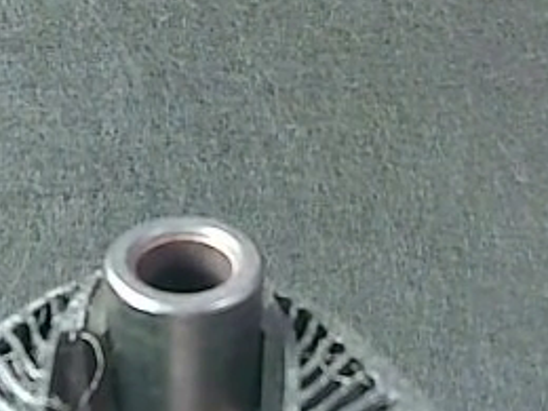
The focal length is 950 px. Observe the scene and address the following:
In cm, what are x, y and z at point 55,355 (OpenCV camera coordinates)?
(-2.5, 1.7, 11.1)

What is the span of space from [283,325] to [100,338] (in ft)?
0.075

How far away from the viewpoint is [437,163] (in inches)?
9.16

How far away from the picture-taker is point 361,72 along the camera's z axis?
0.243 meters

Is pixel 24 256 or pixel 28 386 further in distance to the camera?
pixel 24 256

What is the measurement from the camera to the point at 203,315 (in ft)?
0.366

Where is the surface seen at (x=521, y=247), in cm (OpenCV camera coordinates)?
(5.6, 0.9, 22.5)

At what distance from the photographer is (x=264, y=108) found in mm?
233

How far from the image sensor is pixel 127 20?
24.1 cm

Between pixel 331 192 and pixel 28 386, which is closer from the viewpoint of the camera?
pixel 28 386

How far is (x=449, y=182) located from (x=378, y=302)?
3.7cm

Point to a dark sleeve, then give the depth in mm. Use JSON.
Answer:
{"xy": [184, 386], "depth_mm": 117}

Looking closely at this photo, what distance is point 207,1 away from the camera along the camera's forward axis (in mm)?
248

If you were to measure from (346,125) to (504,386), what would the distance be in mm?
70

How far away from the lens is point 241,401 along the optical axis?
123 millimetres

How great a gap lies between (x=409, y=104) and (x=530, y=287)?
2.08 inches

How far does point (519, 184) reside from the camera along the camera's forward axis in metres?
0.233
